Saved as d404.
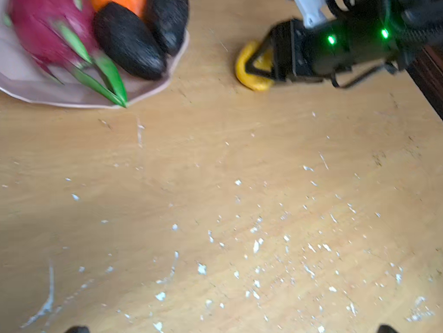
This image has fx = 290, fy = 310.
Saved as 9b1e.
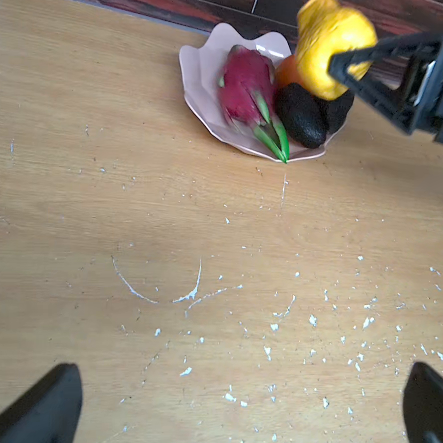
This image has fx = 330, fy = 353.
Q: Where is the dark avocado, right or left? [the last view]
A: Right.
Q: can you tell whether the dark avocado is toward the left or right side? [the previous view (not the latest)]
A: Left.
